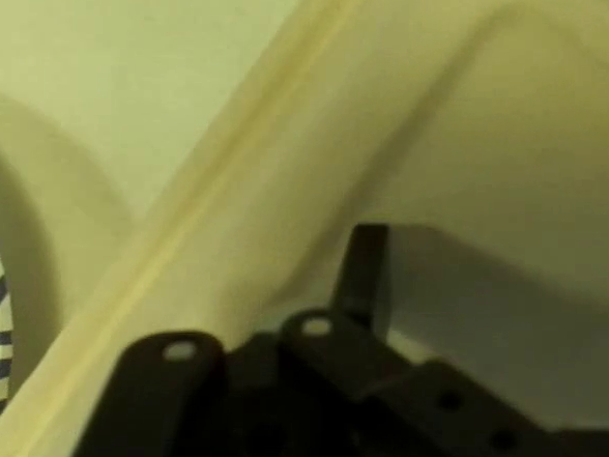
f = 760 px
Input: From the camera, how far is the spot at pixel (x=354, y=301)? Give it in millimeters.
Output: 129 millimeters, roughly.
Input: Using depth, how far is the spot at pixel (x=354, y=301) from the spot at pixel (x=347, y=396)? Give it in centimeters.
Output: I'd say 3.1 centimeters.
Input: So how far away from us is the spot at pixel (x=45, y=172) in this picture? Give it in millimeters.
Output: I'd estimate 248 millimeters.
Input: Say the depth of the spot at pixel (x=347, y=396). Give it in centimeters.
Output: It's 10.0 centimeters away.
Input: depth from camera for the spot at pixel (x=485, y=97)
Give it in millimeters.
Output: The depth is 162 millimeters.
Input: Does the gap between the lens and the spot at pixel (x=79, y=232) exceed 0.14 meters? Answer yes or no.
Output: Yes.
